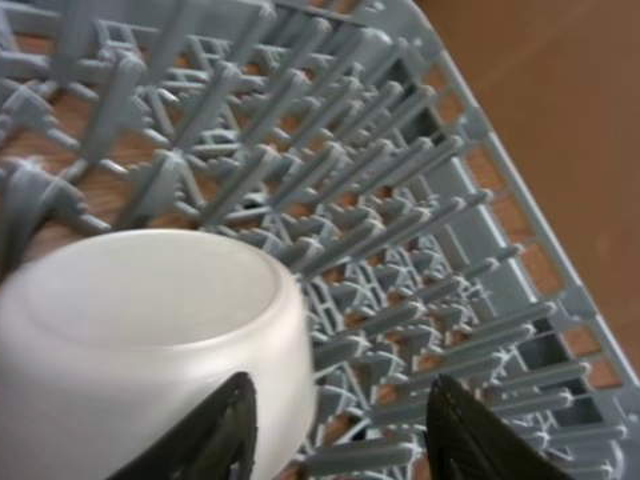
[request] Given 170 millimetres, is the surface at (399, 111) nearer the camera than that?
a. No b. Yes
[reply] a.
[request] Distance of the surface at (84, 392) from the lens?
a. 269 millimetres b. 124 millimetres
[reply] b.
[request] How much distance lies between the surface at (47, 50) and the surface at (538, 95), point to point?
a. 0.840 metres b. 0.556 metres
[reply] b.
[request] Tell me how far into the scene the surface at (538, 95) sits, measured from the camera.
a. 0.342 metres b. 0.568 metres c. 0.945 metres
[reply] b.
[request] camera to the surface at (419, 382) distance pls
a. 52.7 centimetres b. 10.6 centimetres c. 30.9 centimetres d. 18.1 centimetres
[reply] c.
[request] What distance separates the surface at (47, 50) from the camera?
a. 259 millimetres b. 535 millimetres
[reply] a.
